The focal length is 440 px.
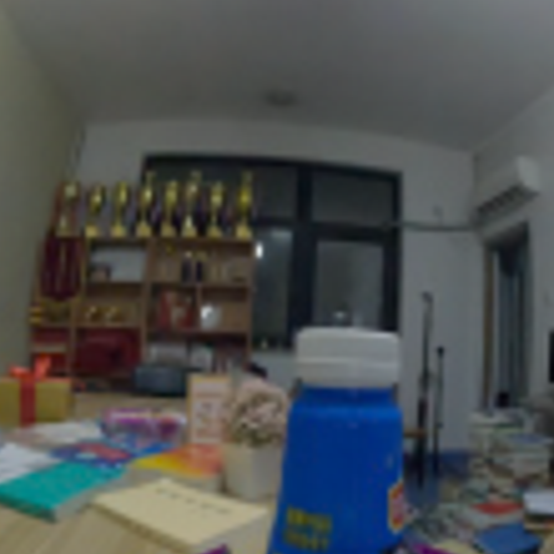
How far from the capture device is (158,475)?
22.64 inches

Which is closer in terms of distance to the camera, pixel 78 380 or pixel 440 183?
pixel 78 380

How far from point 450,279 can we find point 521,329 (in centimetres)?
82.0

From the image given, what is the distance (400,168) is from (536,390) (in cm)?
231.4

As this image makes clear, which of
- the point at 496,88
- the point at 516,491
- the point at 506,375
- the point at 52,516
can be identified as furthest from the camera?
the point at 506,375

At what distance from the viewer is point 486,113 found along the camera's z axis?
328.6cm

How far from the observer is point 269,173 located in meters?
3.853

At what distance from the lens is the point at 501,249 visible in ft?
11.784

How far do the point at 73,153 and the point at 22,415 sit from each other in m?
3.503

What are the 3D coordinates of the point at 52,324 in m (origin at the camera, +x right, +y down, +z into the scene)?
(-1.847, 0.293, 3.275)

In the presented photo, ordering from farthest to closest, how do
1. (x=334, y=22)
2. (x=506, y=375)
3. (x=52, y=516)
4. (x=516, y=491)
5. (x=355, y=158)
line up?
(x=355, y=158) > (x=506, y=375) > (x=334, y=22) > (x=516, y=491) > (x=52, y=516)

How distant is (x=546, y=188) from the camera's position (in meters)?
2.762

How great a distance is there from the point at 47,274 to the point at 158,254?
3.183 feet

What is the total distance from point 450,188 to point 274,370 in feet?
7.800

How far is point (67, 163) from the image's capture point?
3.654 meters

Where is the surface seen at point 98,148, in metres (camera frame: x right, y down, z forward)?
(-1.676, -1.284, 3.785)

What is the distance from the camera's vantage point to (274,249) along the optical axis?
3.724 metres

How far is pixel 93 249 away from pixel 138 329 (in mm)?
828

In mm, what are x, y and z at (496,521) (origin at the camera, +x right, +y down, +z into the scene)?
(941, 1013, 1503)

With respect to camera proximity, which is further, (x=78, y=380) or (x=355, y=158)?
(x=355, y=158)

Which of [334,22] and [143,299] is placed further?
[143,299]

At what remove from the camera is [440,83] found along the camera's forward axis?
118.74 inches

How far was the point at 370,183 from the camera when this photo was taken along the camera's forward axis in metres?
3.914
